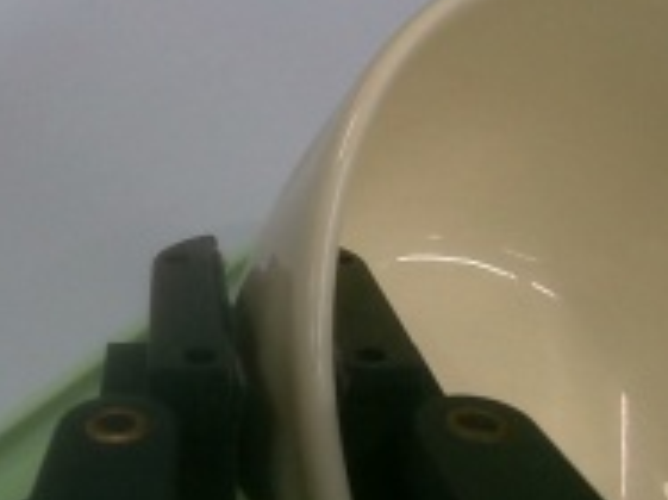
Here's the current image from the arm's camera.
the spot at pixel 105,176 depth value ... 18.9cm
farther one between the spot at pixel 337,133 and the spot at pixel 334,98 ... the spot at pixel 334,98
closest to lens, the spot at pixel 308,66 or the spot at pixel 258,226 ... the spot at pixel 258,226
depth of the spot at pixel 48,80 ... 19.0cm
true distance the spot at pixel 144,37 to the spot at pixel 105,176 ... 4.9cm
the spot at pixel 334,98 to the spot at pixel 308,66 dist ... 1.3cm
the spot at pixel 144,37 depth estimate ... 21.4cm
